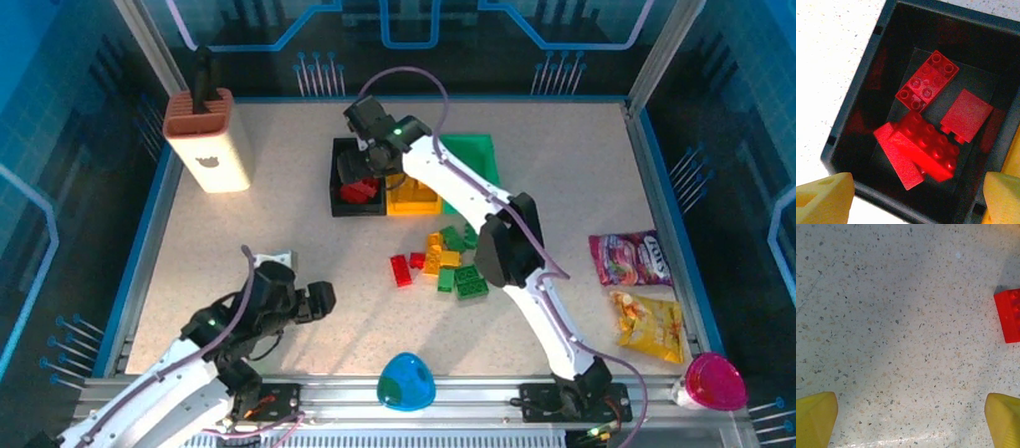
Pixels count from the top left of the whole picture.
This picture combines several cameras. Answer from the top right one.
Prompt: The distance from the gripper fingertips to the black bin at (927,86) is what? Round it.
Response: It's 11 cm.

